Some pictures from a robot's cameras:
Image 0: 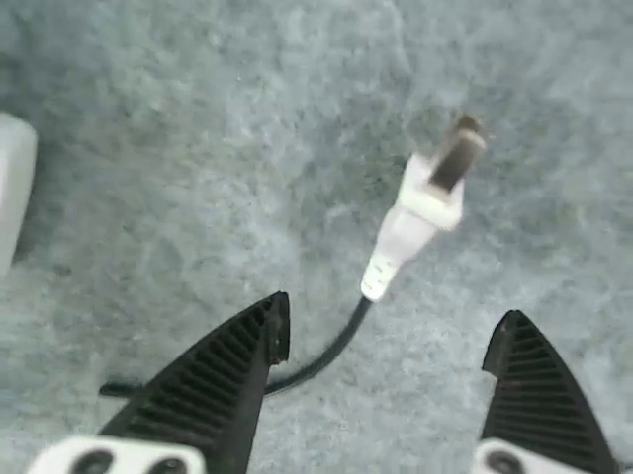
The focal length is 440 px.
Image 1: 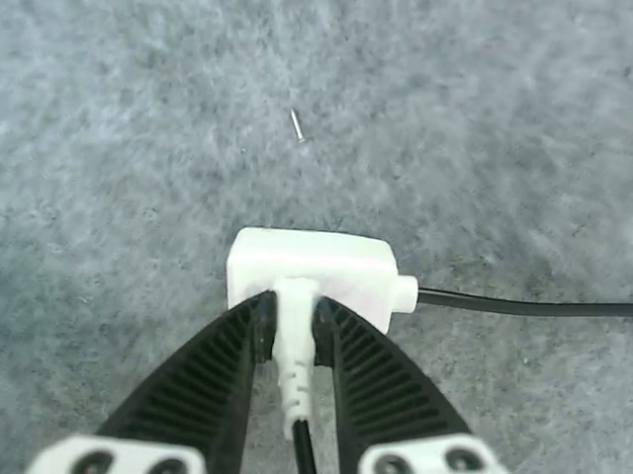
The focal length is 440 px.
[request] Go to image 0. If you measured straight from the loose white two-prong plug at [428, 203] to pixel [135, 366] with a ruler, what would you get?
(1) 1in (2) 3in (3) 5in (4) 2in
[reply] 3
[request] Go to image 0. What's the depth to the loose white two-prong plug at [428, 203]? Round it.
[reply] 4in.
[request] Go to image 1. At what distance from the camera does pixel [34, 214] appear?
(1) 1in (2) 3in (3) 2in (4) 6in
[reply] 4
